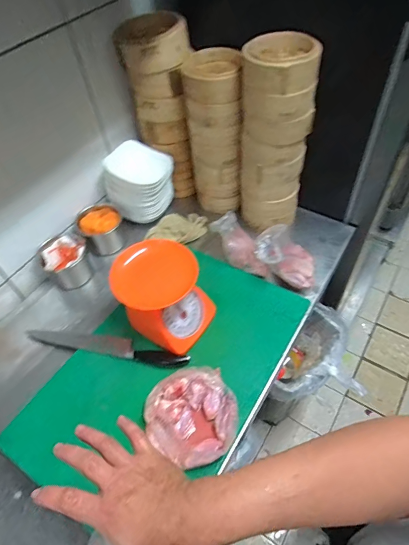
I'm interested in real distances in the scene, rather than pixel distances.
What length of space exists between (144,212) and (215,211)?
0.219m

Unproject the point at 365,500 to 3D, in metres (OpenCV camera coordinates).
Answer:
(0.160, 0.227, 0.358)

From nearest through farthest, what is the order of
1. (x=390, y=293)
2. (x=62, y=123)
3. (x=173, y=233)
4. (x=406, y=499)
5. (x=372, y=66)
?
(x=406, y=499) < (x=372, y=66) < (x=62, y=123) < (x=173, y=233) < (x=390, y=293)

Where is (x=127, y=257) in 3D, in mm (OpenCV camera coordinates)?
(-157, -31, 735)

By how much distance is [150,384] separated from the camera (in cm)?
77.9

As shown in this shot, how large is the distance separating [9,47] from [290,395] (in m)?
1.119

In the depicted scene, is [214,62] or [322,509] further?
[214,62]

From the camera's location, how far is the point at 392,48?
2.331 feet

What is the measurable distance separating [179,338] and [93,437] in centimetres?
35.3

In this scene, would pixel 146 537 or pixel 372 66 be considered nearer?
pixel 146 537

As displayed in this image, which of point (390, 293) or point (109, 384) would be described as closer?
point (109, 384)

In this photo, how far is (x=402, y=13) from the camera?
670 millimetres

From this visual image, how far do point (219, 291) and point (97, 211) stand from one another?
417 mm

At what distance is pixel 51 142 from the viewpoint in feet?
2.887

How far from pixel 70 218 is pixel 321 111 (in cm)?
73.3

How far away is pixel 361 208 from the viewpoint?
1066 millimetres

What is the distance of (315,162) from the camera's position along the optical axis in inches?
40.11

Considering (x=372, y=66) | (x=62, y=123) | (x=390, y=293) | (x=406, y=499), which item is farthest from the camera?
(x=390, y=293)

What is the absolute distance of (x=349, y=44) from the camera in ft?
2.547

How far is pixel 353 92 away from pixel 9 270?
92.9cm

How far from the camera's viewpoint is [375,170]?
0.974m

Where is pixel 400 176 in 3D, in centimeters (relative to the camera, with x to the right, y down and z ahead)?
(110.6, -54.0, 203.5)

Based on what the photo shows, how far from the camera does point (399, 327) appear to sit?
202.7 centimetres
